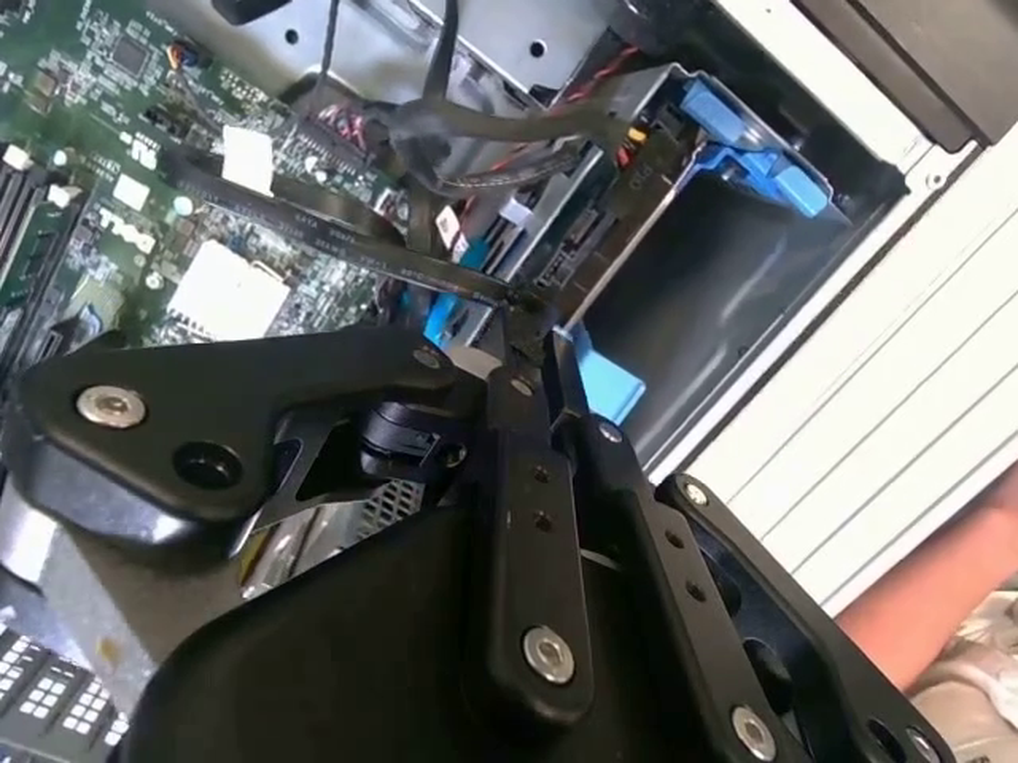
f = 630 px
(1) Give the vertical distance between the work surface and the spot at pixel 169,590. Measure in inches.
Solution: 10.5
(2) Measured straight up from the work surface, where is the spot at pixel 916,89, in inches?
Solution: 6.4
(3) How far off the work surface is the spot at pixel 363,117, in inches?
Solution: 0.8
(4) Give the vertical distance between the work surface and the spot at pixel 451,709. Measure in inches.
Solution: 10.9
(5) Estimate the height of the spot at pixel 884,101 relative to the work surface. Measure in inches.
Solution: 6.4
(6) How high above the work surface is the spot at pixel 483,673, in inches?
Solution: 10.8
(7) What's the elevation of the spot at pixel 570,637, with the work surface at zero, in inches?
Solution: 10.6
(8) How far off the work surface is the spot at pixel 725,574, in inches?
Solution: 9.4
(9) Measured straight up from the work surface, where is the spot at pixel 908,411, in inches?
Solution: 0.0
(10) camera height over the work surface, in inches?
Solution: 12.6
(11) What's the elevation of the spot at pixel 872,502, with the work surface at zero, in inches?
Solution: 0.0
